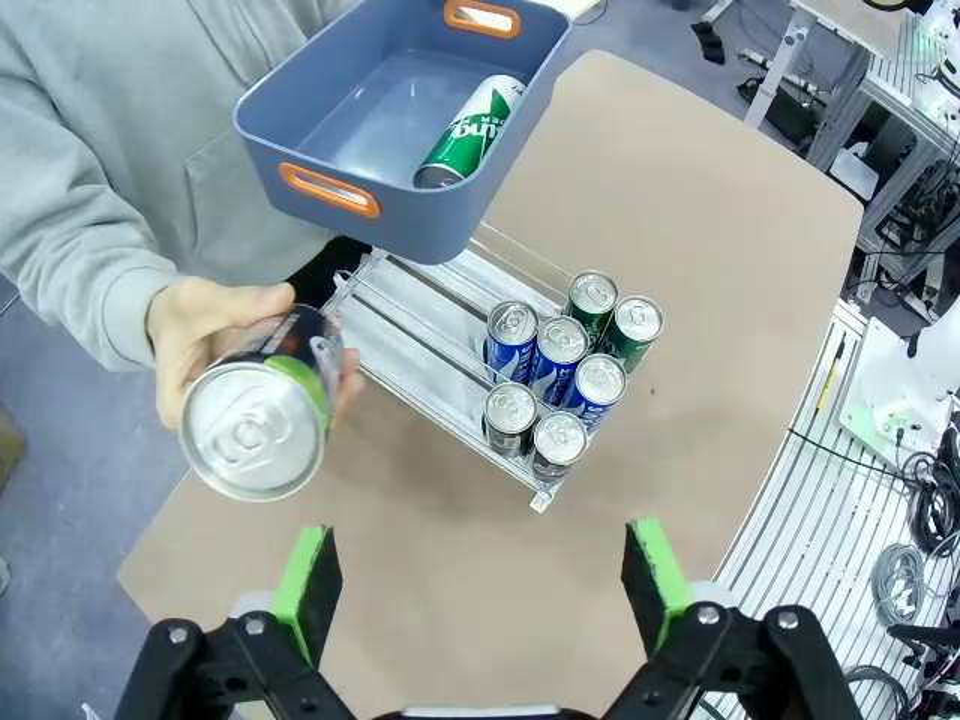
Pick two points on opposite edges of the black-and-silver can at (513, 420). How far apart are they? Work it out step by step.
Real span ≈ 4.9 cm
Opposite edges: (483, 420), (534, 420)
Apparent span = 534 - 483 = 51 px
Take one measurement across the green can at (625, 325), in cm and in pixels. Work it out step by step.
Real span ≈ 4.9 cm
Opposite edges: (612, 316), (651, 344)
Apparent span = √((651 - 612)² + (344 - 316)²) = 48 px
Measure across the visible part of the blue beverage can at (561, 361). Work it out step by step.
Real span ≈ 4.1 cm
Opposite edges: (538, 350), (575, 368)
Apparent span = √((575 - 538)² + (368 - 350)²) = 41 px
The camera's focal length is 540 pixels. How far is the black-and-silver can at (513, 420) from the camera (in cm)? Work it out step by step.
Distance = focal length × real span / apparent span = 540 × 4.9 / 51 = 51.9 cm
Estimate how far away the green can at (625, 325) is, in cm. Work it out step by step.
Distance = focal length × real span / apparent span = 540 × 4.9 / 48 = 55.1 cm
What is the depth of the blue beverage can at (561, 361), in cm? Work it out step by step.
Distance = focal length × real span / apparent span = 540 × 4.1 / 41 = 54.0 cm
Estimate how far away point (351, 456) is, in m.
0.624
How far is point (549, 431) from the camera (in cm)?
50.7
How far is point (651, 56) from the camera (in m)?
2.168
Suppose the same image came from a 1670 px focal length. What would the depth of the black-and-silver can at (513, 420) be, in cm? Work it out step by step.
Distance = focal length × real span / apparent span = 1670 × 4.9 / 51 = 160.5 cm
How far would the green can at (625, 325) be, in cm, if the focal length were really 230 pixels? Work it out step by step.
Distance = focal length × real span / apparent span = 230 × 4.9 / 48 = 23.5 cm
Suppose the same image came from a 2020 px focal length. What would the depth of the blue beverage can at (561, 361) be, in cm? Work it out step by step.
Distance = focal length × real span / apparent span = 2020 × 4.1 / 41 = 202.0 cm
